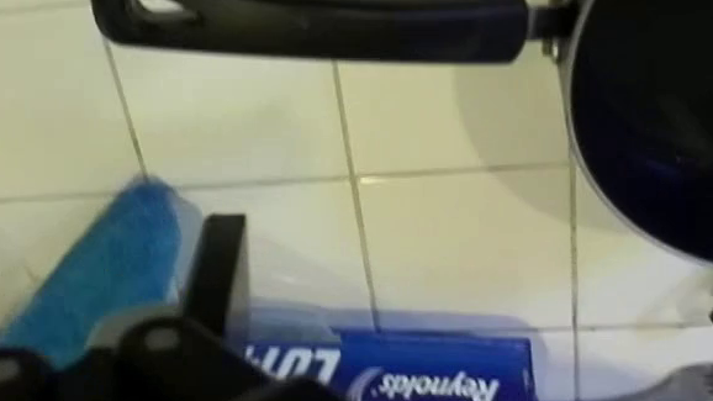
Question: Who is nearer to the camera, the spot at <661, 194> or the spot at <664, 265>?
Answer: spot at <661, 194>

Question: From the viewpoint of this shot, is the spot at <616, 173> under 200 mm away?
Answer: nope

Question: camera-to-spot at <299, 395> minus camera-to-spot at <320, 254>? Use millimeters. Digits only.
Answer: -399

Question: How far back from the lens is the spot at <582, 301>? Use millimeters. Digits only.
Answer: 499

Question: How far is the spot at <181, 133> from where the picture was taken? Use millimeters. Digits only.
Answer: 459

